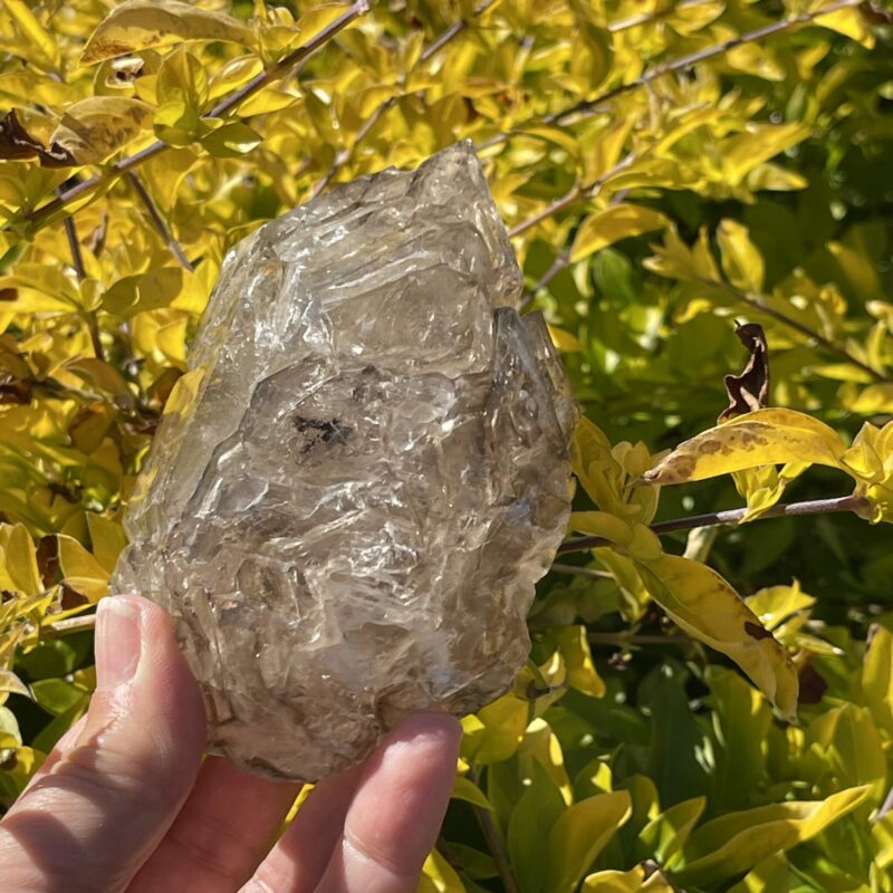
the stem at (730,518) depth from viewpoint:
13.7 in
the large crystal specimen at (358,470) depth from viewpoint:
13.6 in
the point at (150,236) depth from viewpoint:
16.9 in
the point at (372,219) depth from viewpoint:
14.5 in
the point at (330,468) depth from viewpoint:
13.6 in
